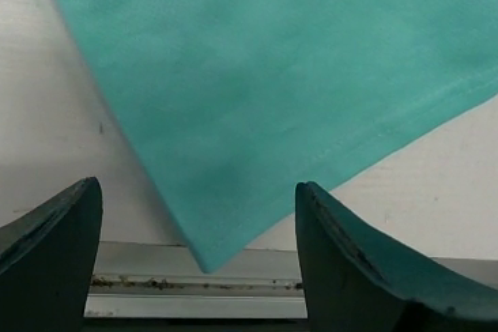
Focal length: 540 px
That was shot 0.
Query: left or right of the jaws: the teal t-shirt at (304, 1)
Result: right
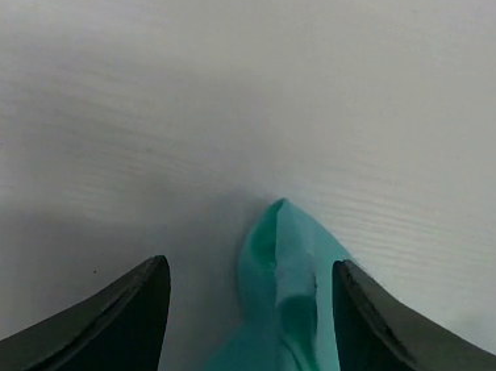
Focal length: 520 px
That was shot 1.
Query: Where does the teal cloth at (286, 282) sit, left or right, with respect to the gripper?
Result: right
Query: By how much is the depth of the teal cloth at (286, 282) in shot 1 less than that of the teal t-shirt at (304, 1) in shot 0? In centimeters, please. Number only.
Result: 3.6
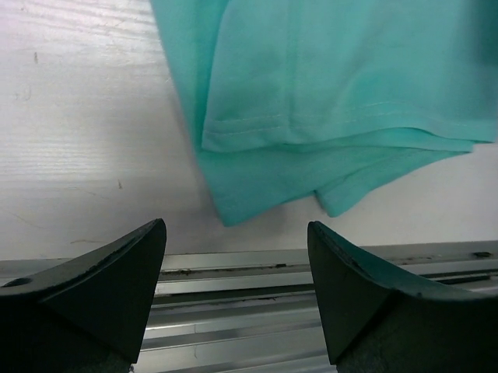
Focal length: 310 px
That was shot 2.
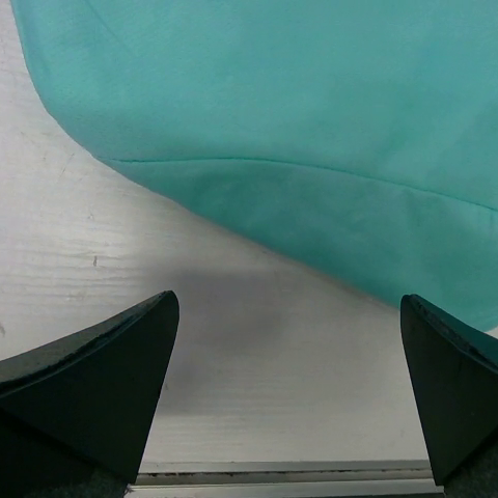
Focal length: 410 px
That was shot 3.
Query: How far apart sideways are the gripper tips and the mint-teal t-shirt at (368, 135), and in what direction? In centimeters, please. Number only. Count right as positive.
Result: +3.2
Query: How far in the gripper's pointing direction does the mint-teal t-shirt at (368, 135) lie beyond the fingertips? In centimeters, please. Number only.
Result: 6.9
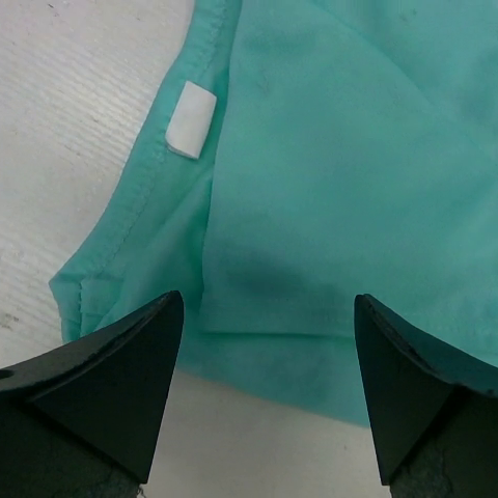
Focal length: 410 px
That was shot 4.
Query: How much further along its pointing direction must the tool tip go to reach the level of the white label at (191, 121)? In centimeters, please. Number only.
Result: 6.8
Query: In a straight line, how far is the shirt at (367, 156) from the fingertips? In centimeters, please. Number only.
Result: 8.4
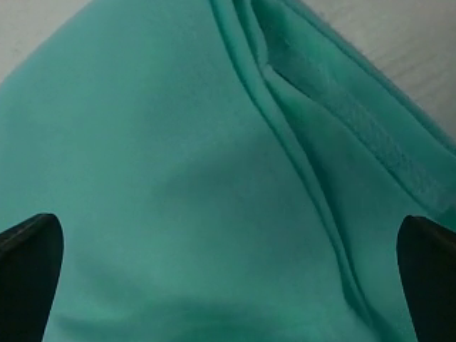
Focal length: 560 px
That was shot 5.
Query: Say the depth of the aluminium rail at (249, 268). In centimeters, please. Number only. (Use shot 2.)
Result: 20.3
